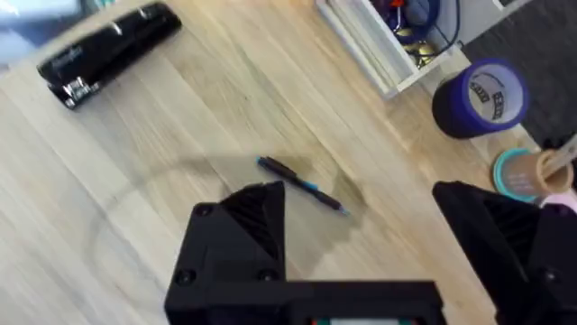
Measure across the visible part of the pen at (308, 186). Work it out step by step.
Real size: about 13.8 cm
Endpoints: (259, 157), (346, 209)
Apparent size = sqrt((346 - 259)^2 + (209 - 157)^2) = 101 px
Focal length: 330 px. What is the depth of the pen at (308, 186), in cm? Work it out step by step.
Depth = focal length * real size / apparent size = 330 * 13.8 / 101 = 45.1 cm
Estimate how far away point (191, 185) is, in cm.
43.0
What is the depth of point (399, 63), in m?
0.46
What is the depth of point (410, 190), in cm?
47.4
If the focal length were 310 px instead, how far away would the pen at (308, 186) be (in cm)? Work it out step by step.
Depth = focal length * real size / apparent size = 310 * 13.8 / 101 = 42.4 cm
